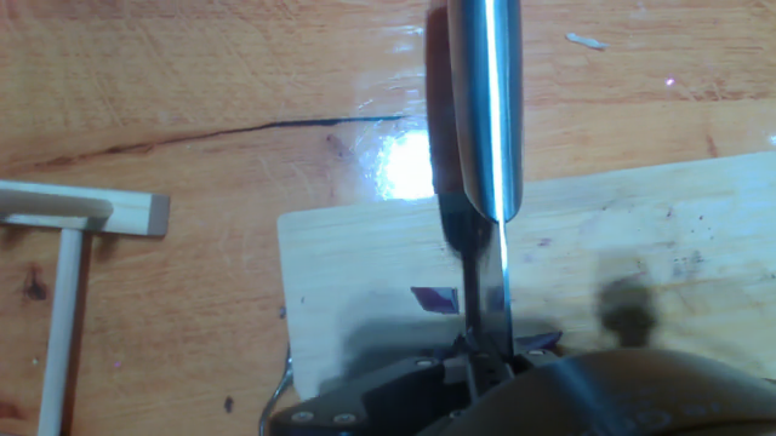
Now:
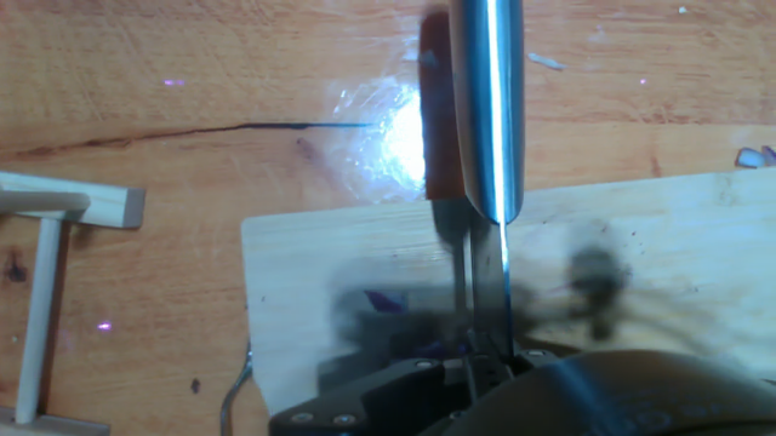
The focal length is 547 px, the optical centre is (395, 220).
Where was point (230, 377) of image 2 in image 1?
[267, 393]
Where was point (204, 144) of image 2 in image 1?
[230, 146]
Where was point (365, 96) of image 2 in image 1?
[397, 88]
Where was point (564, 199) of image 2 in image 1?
[618, 183]
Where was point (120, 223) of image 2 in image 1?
[145, 230]
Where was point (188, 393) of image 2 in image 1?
[221, 412]
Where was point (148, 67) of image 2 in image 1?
[170, 69]
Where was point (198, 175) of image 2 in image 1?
[224, 178]
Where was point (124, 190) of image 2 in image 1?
[148, 196]
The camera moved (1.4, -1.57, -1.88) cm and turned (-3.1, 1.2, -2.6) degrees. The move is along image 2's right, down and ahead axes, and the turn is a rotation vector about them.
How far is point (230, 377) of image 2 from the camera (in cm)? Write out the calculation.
Same point in image 1: (267, 393)
Lens distortion: small
Without the rotation = (267, 393) rotated by (3.1, -1.2, 2.6) degrees = (250, 356)
Shift in y = 356 - 377 = -21 px
Pixels from centre = 356 - 220 = 136 px
Depth = (focal length · move down - pixels from centre · move ahead) / shift = (547 · (-1.57) - 136 · (-1.88)) / (-21) = (-858.79 - (-255.68)) / (-21) = -603.11 / (-21) = 28.7 cm
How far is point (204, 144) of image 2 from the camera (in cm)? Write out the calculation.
Same point in image 1: (230, 146)
Lens distortion: small
Without the rotation = (230, 146) rotated by (3.1, -1.2, 2.6) degrees = (220, 107)
Shift in y = 107 - 144 = -37 px
Pixels from centre = 107 - 220 = -113 px
Depth = (focal length · move down - pixels from centre · move ahead) / shift = (547 · (-1.57) - (-113) · (-1.88)) / (-37) = (-858.79 - 212.44) / (-37) = -1071.23 / (-37) = 29.0 cm
